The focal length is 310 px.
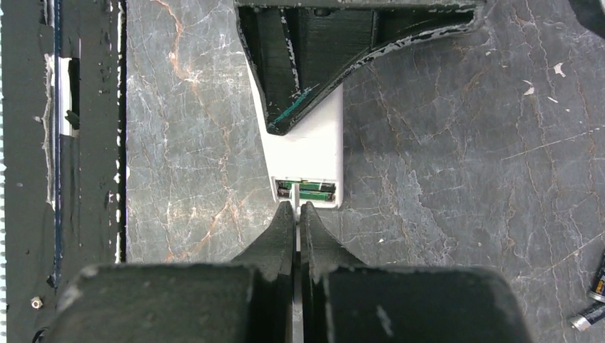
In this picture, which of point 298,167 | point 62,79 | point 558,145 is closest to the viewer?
point 298,167

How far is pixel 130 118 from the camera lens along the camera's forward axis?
271mm

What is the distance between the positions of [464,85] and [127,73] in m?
0.282

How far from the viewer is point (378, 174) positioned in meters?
0.247

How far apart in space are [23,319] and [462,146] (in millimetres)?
417

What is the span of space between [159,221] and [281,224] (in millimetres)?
200

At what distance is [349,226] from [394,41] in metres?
0.158

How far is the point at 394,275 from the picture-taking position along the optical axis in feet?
0.111

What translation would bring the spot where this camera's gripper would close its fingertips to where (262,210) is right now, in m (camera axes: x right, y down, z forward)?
(-0.030, 0.015, 0.110)

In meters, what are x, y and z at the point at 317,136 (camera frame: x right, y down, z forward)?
(0.011, -0.022, 0.193)

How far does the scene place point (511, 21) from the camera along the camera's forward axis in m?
0.231

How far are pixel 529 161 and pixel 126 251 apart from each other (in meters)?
0.343

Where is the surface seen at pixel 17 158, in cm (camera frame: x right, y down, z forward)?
(-26.0, -1.2, 28.1)

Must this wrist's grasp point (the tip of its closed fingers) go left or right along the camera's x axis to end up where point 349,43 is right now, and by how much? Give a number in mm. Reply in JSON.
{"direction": "right", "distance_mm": 23}

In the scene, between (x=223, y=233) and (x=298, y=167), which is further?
(x=223, y=233)

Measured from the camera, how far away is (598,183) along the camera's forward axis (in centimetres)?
22.9

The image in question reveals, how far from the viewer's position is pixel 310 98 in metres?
0.166

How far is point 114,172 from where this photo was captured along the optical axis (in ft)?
0.900

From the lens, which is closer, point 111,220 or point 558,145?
point 558,145

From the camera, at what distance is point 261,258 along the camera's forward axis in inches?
3.19

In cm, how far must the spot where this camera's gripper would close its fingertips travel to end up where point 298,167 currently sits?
6.4

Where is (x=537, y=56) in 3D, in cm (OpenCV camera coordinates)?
(17.8, -8.7, 23.0)

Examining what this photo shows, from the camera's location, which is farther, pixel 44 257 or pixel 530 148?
pixel 44 257

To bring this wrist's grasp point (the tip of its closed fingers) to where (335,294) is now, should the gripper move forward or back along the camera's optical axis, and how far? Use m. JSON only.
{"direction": "back", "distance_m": 0.116}

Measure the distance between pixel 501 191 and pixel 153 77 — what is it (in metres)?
0.301

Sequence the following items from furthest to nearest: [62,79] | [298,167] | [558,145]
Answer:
[62,79], [558,145], [298,167]

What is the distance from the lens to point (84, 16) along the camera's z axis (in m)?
0.272
